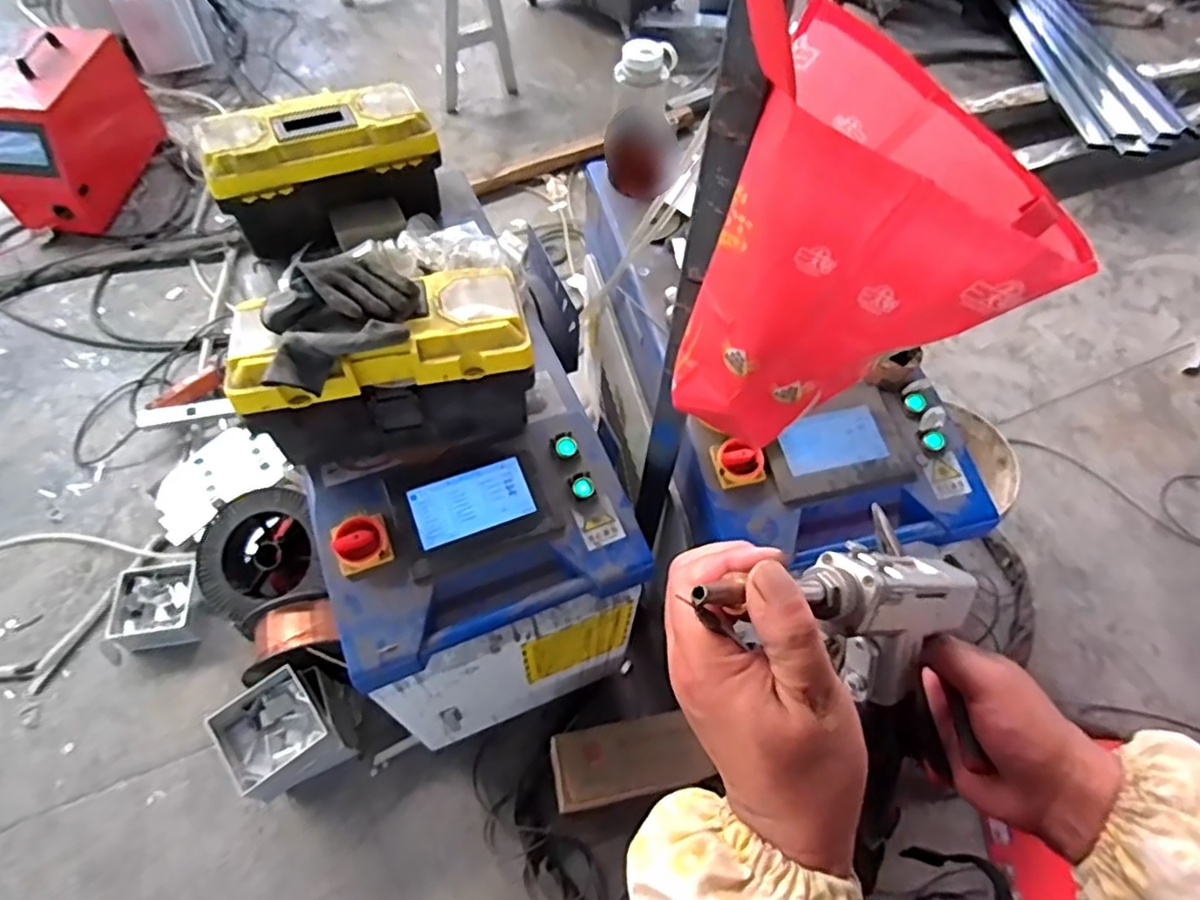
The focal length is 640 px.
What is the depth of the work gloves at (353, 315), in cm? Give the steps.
Edge pixels: (262, 311), (424, 311)
Physical size ~ 19.1 cm
Size in the image = 424 - 262 = 162 px
Distance = focal length * physical size / size in the image = 640 * 19.1 / 162 = 75.5 cm
